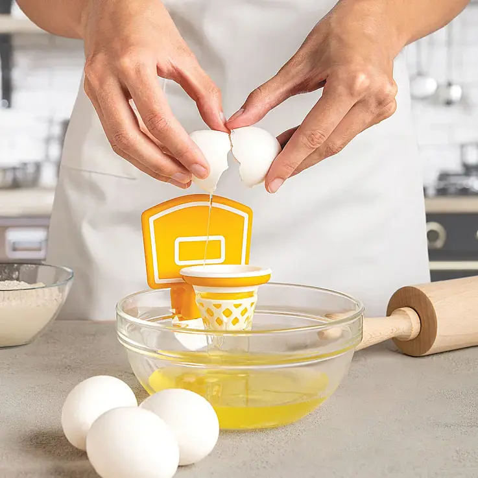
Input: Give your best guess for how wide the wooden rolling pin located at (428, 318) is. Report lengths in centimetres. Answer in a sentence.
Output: In reality, the wooden rolling pin located at (428, 318) is 5.7 centimetres wide.
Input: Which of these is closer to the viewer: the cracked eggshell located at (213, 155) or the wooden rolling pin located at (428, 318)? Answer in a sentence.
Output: Looking at the cracked eggshell located at (213, 155) and the wooden rolling pin located at (428, 318), the camera sits closer to the cracked eggshell.
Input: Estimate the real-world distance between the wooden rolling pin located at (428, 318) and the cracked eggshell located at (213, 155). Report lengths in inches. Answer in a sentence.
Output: Measured in 3D, the distance from the wooden rolling pin located at (428, 318) to the cracked eggshell located at (213, 155) is 9.3 inches.
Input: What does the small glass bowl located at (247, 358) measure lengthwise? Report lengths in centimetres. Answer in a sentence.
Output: Taking its longest dimension, the small glass bowl located at (247, 358) measures about 14.7 centimetres.
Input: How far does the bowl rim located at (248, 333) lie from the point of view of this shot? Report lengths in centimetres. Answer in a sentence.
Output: The estimated depth of the bowl rim located at (248, 333) from the camera is 62.2 centimetres.
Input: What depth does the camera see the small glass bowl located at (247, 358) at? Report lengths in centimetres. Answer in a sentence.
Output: The depth of the small glass bowl located at (247, 358) is 64.1 centimetres.
